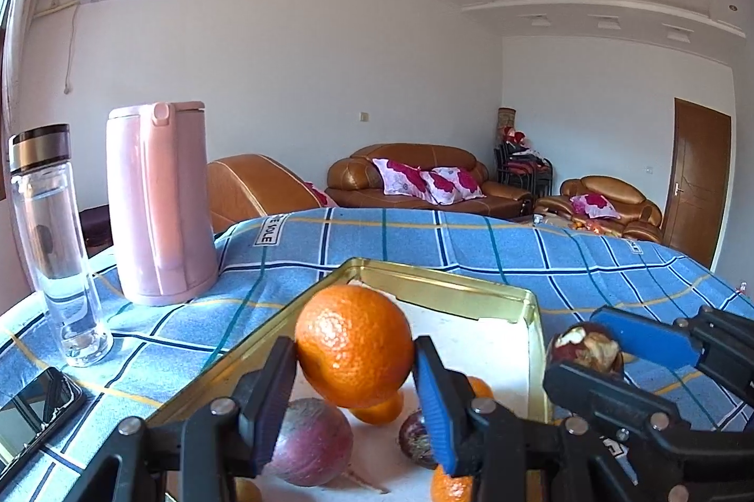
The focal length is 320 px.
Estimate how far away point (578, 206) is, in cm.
270.1
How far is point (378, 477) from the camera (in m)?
0.15
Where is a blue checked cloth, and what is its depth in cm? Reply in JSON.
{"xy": [577, 272], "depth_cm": 38.3}
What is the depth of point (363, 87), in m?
2.66
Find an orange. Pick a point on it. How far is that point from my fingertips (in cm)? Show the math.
Where the fingertips would meet: at (352, 346), depth ~ 13.1 cm
Orange: at (352, 334), depth ~ 10.3 cm
Forward = object depth - fingertip depth = 10.3 - 13.1 = -2.8 cm
Right of the fingertips ~ 0.0 cm
Down from the fingertips ~ -1.2 cm
Straight-line distance = sqrt(forward**2 + right**2 + down**2) = sqrt((-2.8)**2 + 0.0**2 + (-1.2)**2) = 3.0 cm
